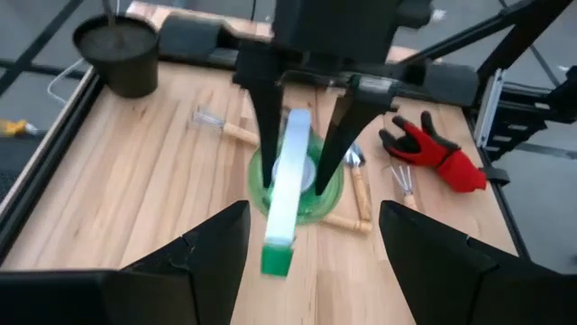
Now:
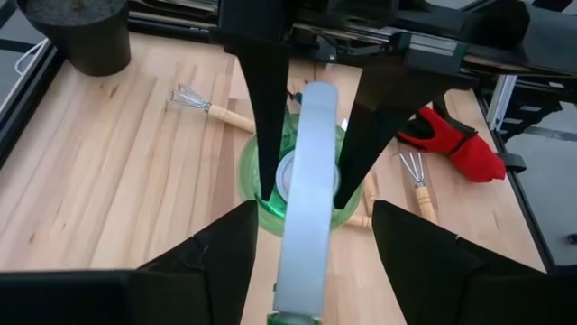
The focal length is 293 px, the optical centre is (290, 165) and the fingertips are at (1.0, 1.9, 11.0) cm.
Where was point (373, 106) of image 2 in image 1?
[337, 124]
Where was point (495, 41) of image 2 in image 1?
[414, 80]
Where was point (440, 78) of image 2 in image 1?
[376, 106]
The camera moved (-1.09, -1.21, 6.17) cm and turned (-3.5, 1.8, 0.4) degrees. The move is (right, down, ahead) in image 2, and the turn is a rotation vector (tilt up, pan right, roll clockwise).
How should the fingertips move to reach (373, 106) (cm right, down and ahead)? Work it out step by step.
Match in image 1: (337, 124)
Lens distortion: small
Corrected for the turn = (337, 124) rotated by (3.5, -1.8, -0.4) degrees = (328, 106)
Shift in x = 328 - 373 = -45 px
Pixels from centre = 328 - 290 = 38 px
Depth = (focal length × move right - pixels from centre × move ahead) / shift = (293 × (-1.09) - 38 × 6.17) / (-45) = (-319.37 - 234.46) / (-45) = -553.83 / (-45) = 12.3 cm
Right of the camera = (x - centre x) × depth / focal length = (373 - 290) × 12.3 / 293 = 3.5 cm
Down from the camera = (y - centre y) × depth / focal length = (106 - 165) × 12.3 / 293 = -2.5 cm
Offset = (right, down, depth) - fingertips = (3.5, -2.5, 12.3) - (1.0, 1.9, 11.0) = (2.5, -4.4, 1.3) cm
Between the fingers? no
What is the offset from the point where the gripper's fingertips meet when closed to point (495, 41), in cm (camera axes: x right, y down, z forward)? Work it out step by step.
Match in image 1: (414, 80)
Lens distortion: small
Corrected for the turn = (414, 80) rotated by (3.5, -1.8, -0.4) degrees = (405, 61)
Shift in x = 405 - 495 = -90 px
Pixels from centre = 405 - 290 = 115 px
Depth = (focal length × move right - pixels from centre × move ahead) / shift = (293 × (-1.09) - 115 × 6.17) / (-90) = (-319.37 - 709.55) / (-90) = -1028.92 / (-90) = 11.4 cm
Right of the camera = (x - centre x) × depth / focal length = (495 - 290) × 11.4 / 293 = 8.0 cm
Down from the camera = (y - centre y) × depth / focal length = (41 - 165) × 11.4 / 293 = -4.8 cm
Offset = (right, down, depth) - fingertips = (8.0, -4.8, 11.4) - (1.0, 1.9, 11.0) = (7.0, -6.7, 0.4) cm
Between the fingers? no
